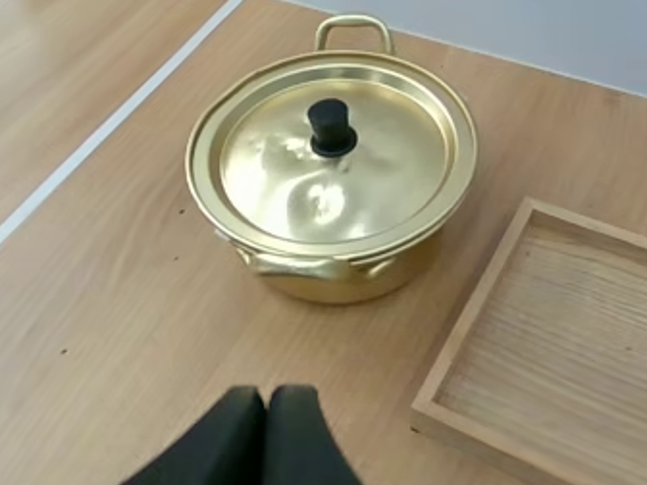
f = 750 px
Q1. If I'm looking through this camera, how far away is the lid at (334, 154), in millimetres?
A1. ~424 millimetres

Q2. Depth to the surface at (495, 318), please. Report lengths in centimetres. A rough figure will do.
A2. ~43 centimetres

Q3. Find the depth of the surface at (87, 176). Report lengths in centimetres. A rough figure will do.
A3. ~55 centimetres

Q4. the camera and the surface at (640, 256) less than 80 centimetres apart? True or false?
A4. true

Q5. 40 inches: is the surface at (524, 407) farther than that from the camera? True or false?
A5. false

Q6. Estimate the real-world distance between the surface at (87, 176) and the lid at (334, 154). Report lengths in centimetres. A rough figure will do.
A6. ~22 centimetres

